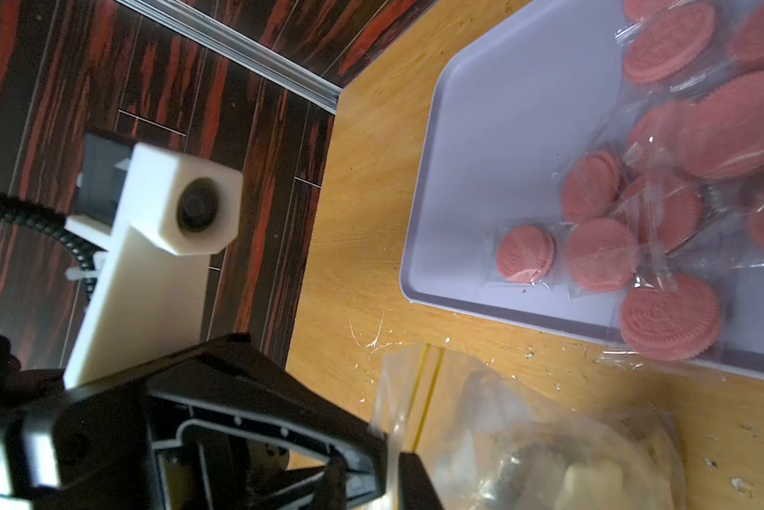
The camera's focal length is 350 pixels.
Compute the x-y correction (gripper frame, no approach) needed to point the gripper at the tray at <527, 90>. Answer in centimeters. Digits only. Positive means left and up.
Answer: (-14.5, 9.0)
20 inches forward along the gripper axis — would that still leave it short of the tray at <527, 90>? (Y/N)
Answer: N
